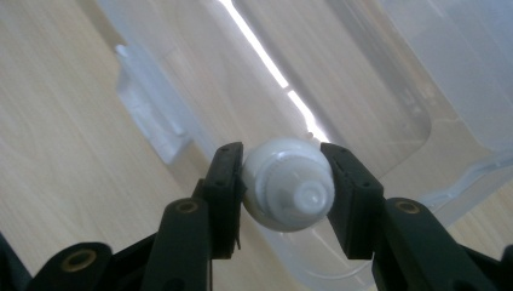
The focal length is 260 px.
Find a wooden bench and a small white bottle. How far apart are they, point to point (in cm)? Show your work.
Wooden bench: pixel (55, 121), depth ≈ 24.3 cm
Small white bottle: pixel (289, 192), depth ≈ 7.6 cm
Difference across the image ≈ 20.0 cm
Depth difference = 24.3 − 7.6 = 16.7 cm
Total distance = √(difference across the image² + depth difference²) = √(20.0² + 16.7²) = 26.1 cm
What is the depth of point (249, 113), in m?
0.247
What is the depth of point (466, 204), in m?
0.251
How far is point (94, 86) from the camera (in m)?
0.244
